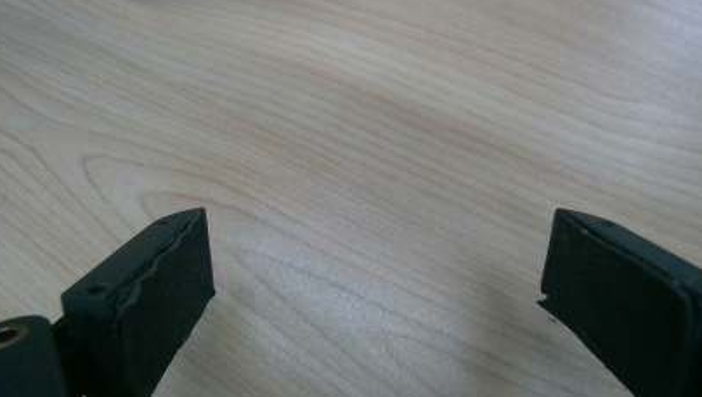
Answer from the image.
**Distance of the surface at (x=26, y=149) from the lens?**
13.0 cm

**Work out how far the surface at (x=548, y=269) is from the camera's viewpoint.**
8.5 cm

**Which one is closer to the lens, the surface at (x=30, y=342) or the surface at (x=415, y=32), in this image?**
The surface at (x=30, y=342)

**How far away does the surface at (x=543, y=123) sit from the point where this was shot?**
14.3 cm

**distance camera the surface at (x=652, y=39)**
16.8 cm

